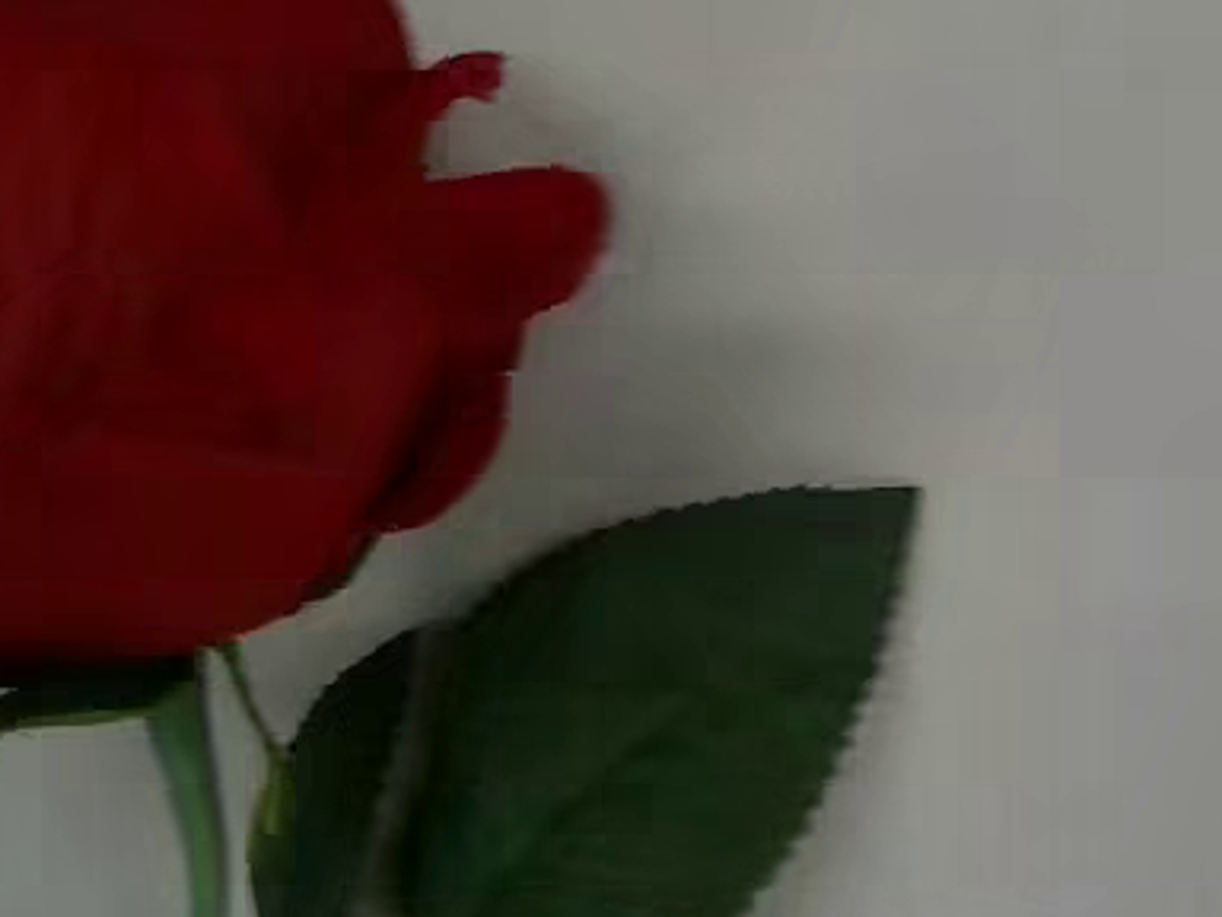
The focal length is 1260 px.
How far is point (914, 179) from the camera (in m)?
0.13
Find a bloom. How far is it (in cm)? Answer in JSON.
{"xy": [157, 275], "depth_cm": 8.8}
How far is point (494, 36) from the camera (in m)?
0.14
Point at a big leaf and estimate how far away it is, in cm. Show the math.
Location: (552, 721)
Edge pixels: (441, 693), (829, 778)
Apparent size = sqrt((829 - 441)**2 + (778 - 693)**2) = 397 px
Actual size ~ 4.4 cm
Distance from the camera = focal length * actual size / apparent size = 1260 * 4.4 / 397 = 14.0 cm
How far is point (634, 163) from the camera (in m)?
0.14
